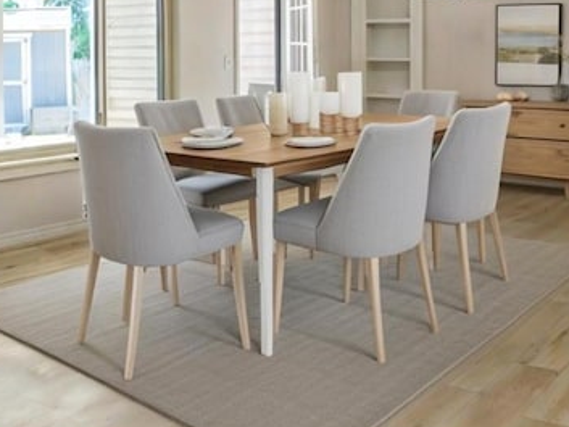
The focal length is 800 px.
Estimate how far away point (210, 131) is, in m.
3.743
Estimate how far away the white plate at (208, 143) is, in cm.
343.8
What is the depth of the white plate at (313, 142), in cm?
342.2
